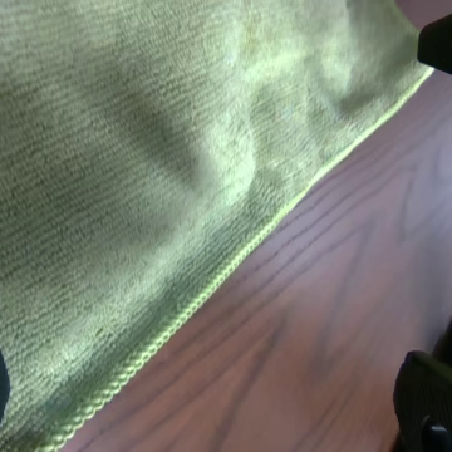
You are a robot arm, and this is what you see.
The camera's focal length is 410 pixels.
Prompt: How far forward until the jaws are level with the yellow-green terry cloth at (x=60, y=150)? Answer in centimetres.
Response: Along the tool axis, the yellow-green terry cloth at (x=60, y=150) sits beyond the tool tip by 3.1 cm.

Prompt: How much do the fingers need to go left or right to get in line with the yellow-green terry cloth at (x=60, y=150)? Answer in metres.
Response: The off-center distance of the yellow-green terry cloth at (x=60, y=150) from the gripper centerline is 0.033 m left.

